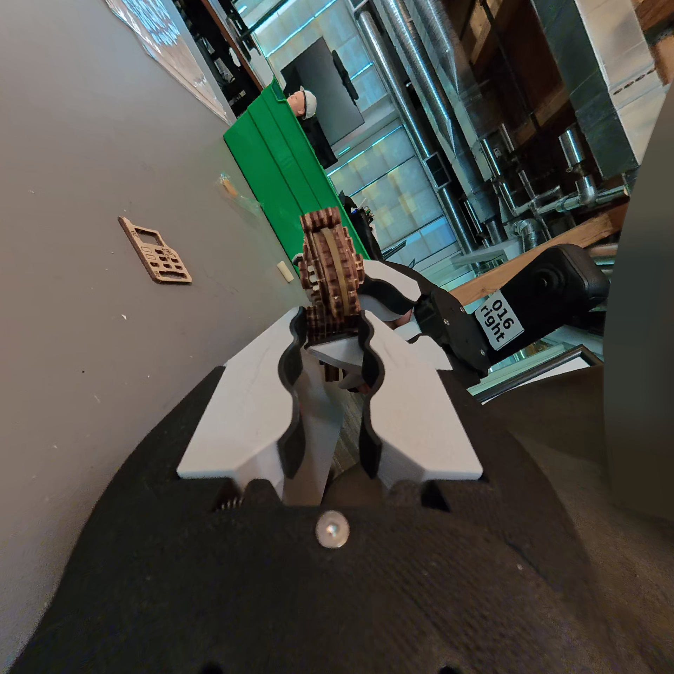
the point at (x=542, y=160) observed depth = 11 feet
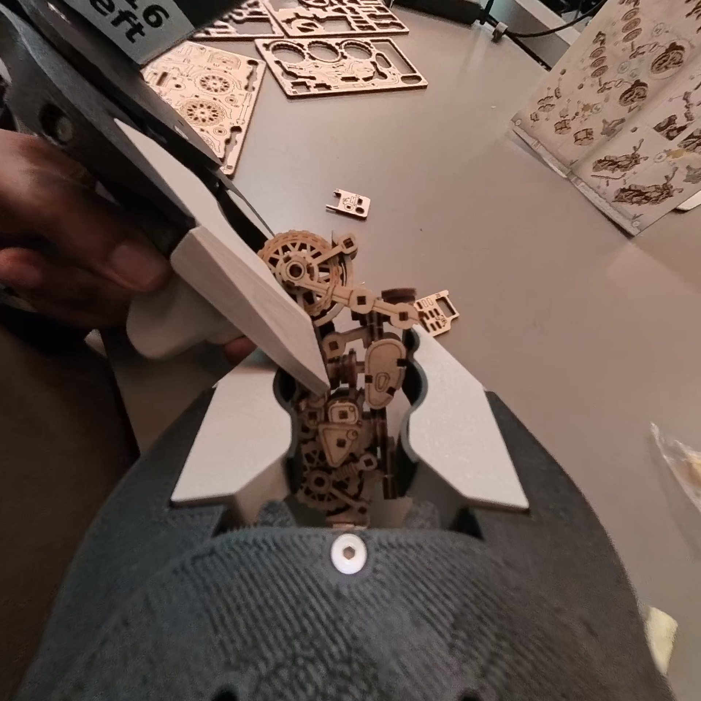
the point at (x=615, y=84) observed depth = 1 foot
